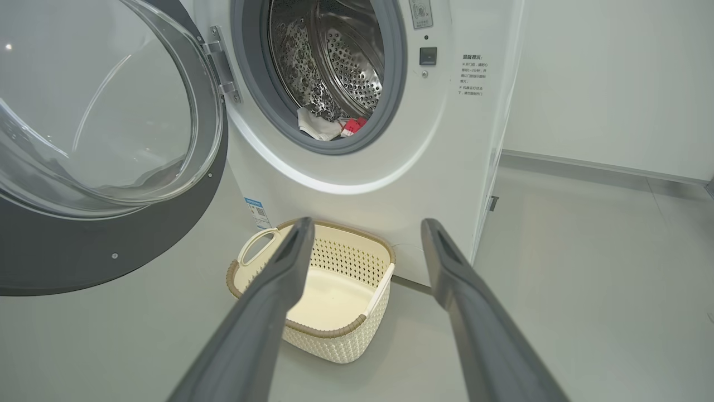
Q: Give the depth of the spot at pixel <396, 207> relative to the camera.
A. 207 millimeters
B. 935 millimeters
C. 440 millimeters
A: C
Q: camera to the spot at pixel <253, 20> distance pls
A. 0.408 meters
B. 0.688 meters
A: A
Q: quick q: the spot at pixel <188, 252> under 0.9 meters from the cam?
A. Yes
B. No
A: A
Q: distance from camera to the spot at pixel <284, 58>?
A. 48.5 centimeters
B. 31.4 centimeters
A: A
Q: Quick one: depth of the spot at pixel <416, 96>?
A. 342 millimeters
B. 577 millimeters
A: A
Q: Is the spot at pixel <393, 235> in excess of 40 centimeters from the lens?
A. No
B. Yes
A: B
